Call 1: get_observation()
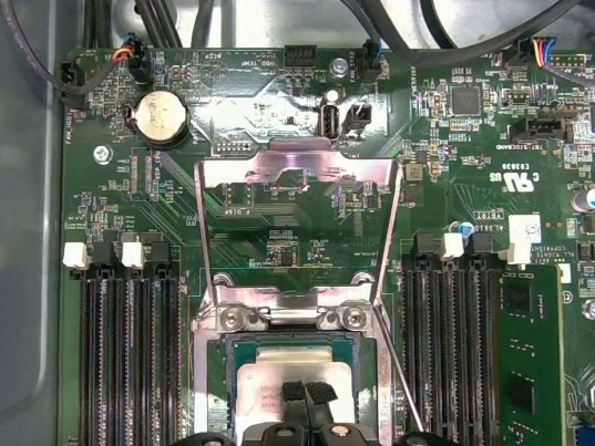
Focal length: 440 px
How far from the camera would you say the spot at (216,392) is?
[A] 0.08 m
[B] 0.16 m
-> B
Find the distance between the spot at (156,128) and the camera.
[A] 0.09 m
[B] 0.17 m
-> B
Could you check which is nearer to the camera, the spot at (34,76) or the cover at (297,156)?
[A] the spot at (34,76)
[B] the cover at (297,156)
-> B
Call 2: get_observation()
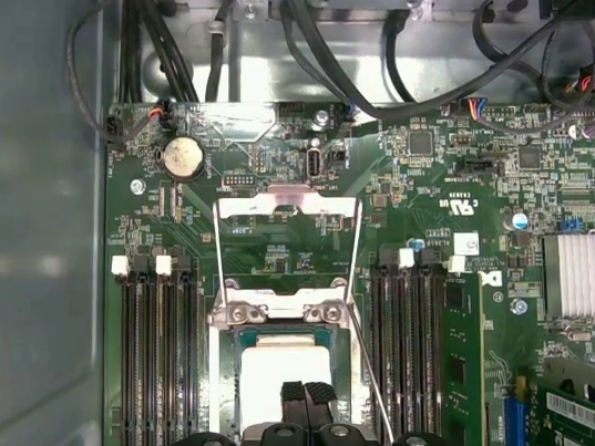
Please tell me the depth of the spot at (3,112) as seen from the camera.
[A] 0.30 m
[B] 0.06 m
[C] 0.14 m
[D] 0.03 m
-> C
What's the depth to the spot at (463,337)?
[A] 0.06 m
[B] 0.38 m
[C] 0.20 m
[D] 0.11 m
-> C
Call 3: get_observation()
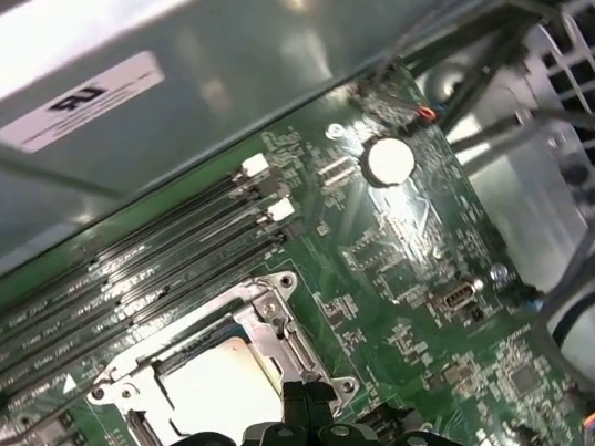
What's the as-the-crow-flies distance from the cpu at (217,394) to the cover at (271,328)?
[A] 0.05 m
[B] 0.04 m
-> B
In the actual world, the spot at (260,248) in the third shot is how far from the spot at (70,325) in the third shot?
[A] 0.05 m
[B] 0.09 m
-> B
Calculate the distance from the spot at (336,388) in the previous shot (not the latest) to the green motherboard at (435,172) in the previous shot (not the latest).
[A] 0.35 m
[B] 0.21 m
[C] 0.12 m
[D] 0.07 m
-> C
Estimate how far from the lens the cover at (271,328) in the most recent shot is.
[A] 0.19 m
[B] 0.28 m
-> A
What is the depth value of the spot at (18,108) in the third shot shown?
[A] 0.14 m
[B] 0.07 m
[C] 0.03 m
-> B
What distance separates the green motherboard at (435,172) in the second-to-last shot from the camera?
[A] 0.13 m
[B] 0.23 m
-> B
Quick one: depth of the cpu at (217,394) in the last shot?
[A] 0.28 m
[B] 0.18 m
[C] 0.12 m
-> B
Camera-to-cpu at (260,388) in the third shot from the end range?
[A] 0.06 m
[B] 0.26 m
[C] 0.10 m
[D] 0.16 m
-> D
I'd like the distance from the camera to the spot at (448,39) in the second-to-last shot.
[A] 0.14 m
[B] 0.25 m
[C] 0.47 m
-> B
